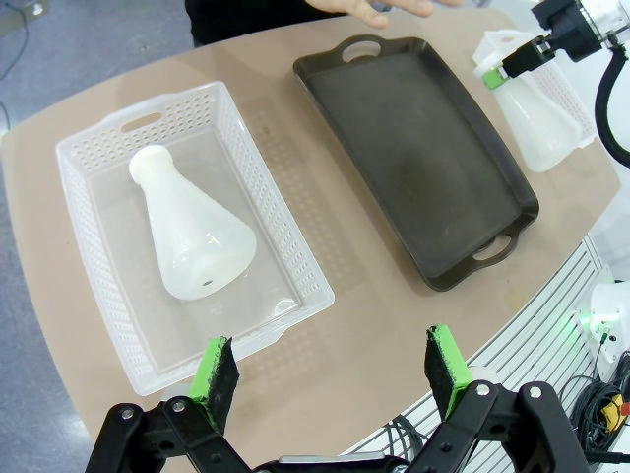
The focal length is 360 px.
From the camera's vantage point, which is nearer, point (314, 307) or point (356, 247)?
point (314, 307)

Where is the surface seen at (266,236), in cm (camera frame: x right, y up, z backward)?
(-5.8, 0.5, -42.3)

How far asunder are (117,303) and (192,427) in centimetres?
30.8

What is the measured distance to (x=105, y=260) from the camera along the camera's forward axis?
0.362 metres

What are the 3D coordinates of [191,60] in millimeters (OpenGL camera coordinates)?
(-185, 271, -468)

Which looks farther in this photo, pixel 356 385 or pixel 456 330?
pixel 456 330

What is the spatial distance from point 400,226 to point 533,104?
25.0 cm

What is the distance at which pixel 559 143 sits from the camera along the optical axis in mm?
380

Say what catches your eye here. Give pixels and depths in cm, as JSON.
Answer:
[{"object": "basket", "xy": [186, 98], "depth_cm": 37.1}]

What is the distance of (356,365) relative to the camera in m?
0.406

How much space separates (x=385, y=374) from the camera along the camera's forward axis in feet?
1.349

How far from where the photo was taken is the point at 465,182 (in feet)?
1.701

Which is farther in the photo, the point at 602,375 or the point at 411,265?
the point at 602,375

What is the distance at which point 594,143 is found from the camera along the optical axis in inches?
26.98

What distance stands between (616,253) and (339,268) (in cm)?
99.7

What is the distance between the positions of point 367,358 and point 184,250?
24.8cm

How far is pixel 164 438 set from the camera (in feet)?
0.291

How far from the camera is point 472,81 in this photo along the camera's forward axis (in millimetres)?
604
